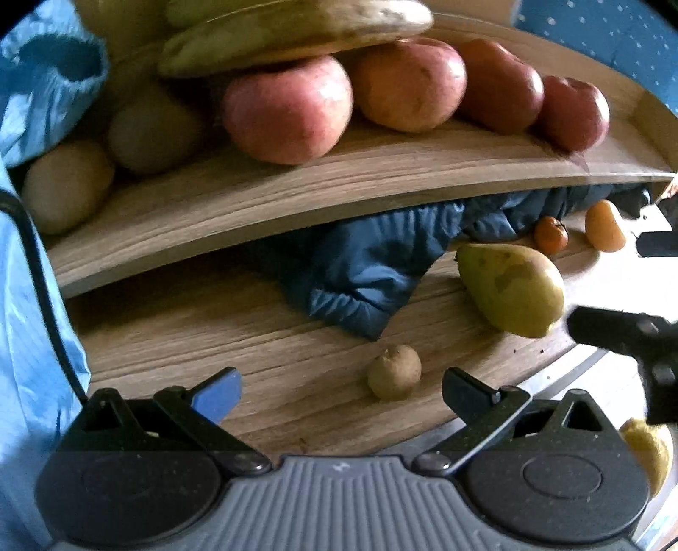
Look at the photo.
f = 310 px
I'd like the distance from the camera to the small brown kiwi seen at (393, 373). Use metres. It's roughly 0.146 m from the lens.
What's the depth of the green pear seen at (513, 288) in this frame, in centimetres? Looks like 14.9 cm.
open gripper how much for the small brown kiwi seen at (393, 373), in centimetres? Something like 3.0 cm.
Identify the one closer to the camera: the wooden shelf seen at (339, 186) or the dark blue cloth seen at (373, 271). The wooden shelf is closer to the camera.
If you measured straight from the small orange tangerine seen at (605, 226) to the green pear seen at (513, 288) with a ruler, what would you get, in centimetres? Somewhere around 15.1 cm.
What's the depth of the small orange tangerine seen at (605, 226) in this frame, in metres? About 0.192 m from the camera.
